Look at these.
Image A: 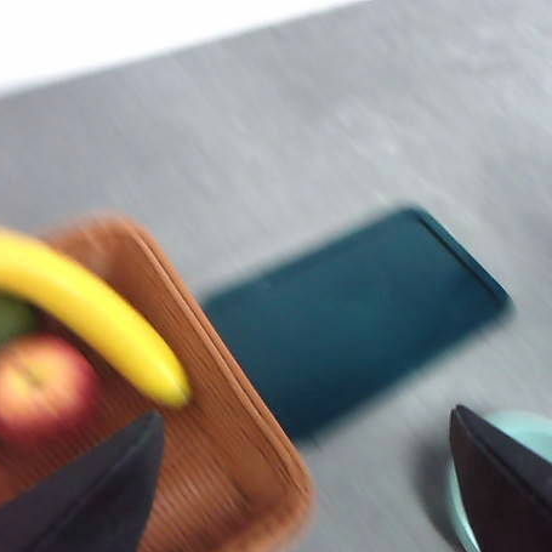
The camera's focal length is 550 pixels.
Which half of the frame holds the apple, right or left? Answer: left
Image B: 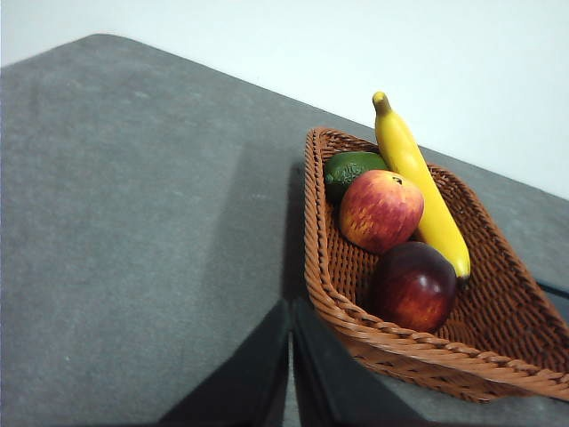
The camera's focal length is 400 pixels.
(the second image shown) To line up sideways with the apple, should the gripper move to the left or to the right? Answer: right
